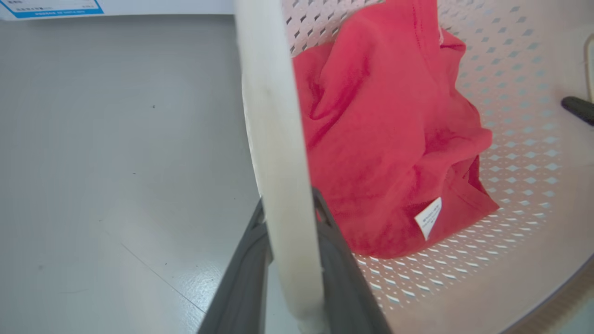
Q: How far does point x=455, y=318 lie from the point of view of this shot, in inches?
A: 4.5 inches
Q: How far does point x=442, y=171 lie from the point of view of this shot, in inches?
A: 6.2 inches
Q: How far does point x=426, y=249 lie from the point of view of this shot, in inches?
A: 7.0 inches
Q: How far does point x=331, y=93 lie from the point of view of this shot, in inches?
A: 6.1 inches
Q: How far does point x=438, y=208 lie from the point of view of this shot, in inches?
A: 6.8 inches
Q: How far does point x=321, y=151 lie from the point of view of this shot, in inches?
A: 6.2 inches
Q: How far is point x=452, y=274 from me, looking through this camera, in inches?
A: 5.8 inches
